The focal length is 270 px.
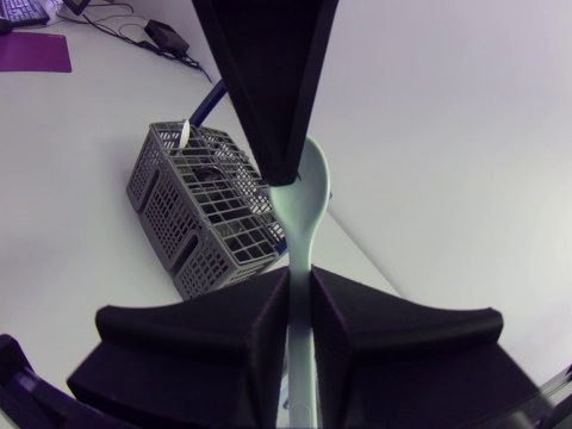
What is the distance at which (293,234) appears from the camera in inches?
4.22

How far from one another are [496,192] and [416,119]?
0.956 feet

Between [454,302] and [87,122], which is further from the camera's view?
[454,302]

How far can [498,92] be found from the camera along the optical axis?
483mm

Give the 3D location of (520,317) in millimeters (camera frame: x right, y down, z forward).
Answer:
(703, 331, 549)

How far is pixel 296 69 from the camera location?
0.080 meters

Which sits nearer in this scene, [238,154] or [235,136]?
[238,154]

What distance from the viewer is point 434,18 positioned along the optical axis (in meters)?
0.512

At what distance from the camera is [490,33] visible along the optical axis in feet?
1.455

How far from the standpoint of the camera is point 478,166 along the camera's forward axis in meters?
0.560

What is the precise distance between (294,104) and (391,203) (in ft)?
2.216

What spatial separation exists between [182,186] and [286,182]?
0.673 feet

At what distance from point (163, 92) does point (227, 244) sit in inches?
22.54

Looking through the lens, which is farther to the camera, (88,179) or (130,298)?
(88,179)

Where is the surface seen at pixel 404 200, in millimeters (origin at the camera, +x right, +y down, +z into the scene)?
(317, -35, 679)

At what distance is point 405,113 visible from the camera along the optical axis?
2.056ft

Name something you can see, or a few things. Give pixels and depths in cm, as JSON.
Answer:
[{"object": "pale green spoon", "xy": [305, 190], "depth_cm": 10.8}, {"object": "cutlery basket", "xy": [213, 243], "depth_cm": 26.1}]

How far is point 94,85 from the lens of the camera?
442 mm
